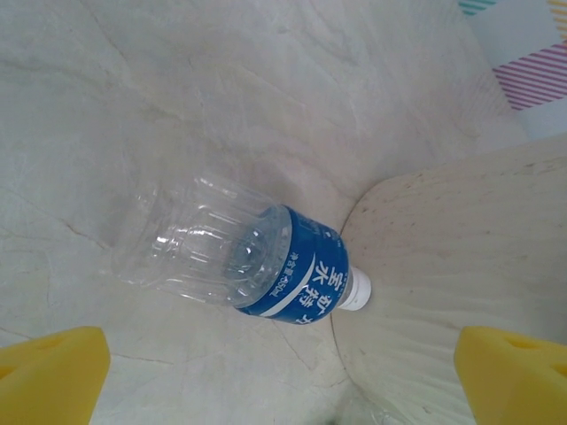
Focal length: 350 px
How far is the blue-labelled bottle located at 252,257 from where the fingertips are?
roughly 99 mm

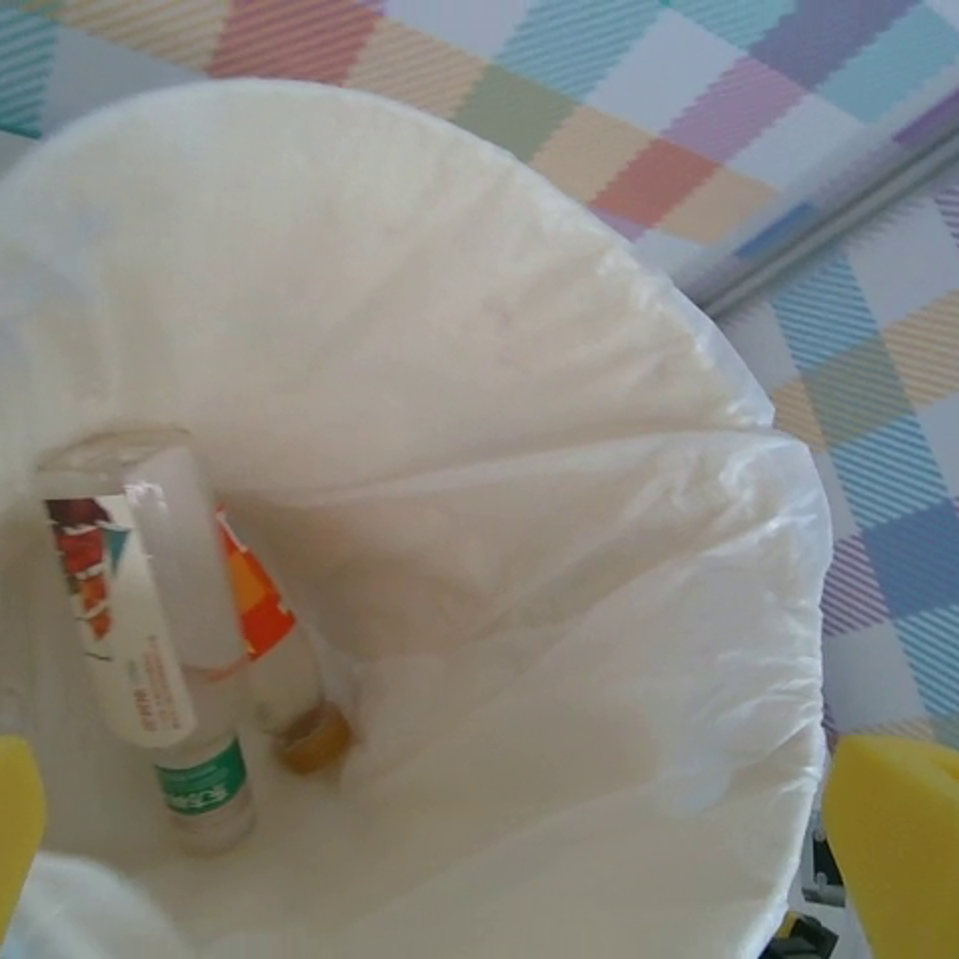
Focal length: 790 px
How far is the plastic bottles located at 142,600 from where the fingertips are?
roughly 264 mm

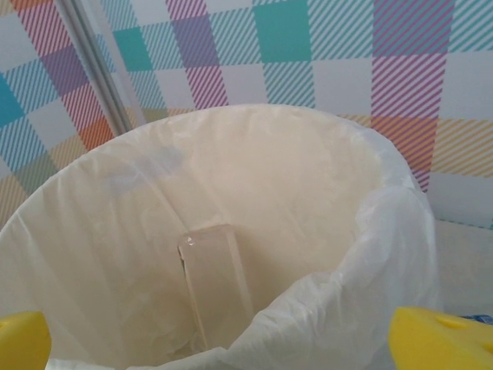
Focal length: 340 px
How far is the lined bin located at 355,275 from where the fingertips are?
roughly 75 mm

